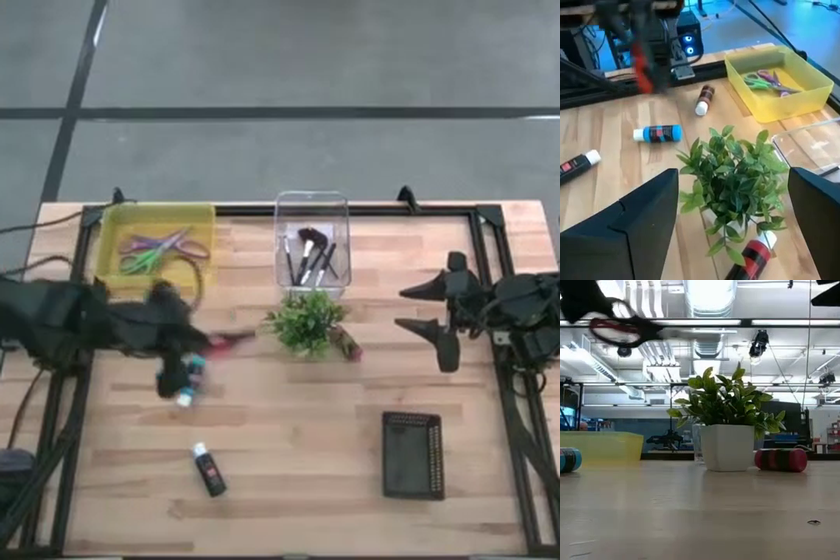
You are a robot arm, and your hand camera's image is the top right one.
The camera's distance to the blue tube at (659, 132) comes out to 536 mm.
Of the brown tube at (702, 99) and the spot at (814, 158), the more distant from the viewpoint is the brown tube at (702, 99).
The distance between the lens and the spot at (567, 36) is 1510 mm.
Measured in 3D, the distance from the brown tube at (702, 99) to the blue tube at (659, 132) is 142 mm.
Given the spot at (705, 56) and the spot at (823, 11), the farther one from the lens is the spot at (823, 11).
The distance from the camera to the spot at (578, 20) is 371 mm.
